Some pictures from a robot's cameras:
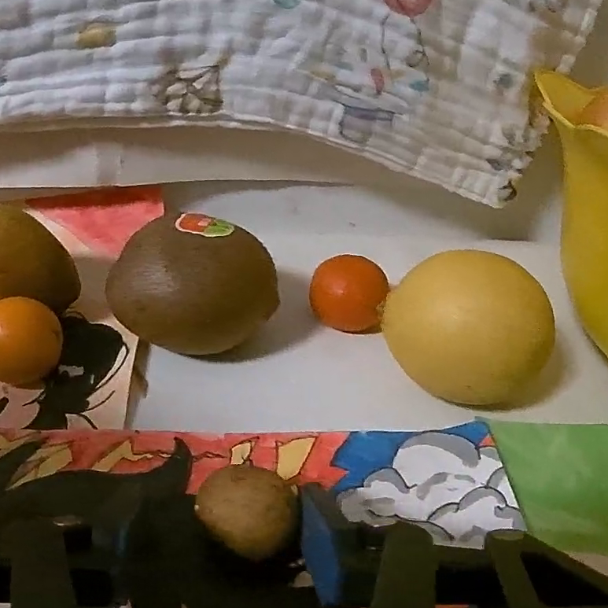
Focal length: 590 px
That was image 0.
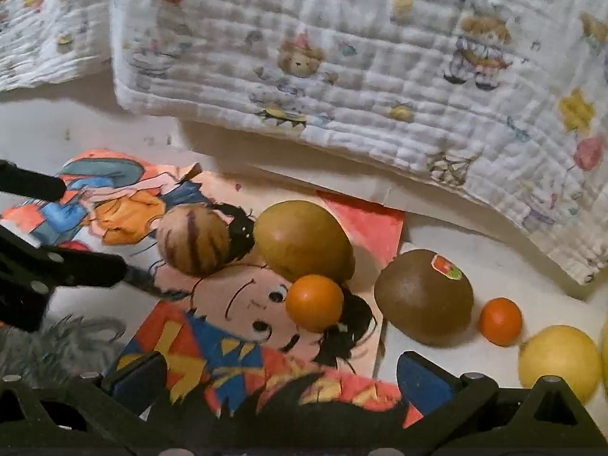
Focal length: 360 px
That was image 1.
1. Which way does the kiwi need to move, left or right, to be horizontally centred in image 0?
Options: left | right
right
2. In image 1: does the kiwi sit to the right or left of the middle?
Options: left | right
right
